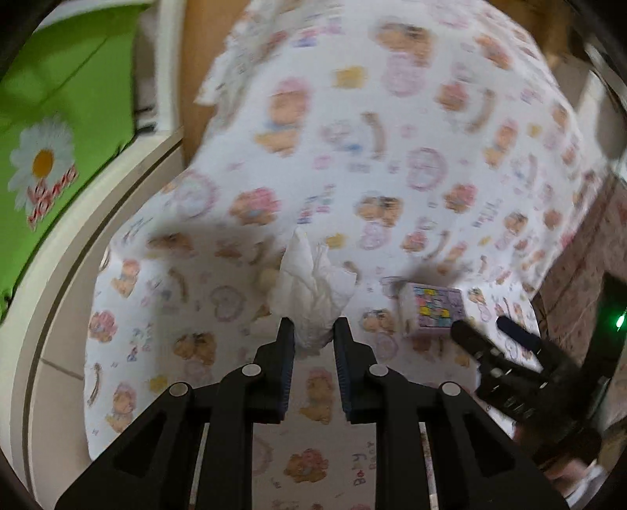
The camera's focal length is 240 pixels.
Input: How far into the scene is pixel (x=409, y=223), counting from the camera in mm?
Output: 193 millimetres
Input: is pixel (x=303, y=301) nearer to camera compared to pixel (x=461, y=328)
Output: yes
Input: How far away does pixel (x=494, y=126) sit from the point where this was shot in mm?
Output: 120 millimetres
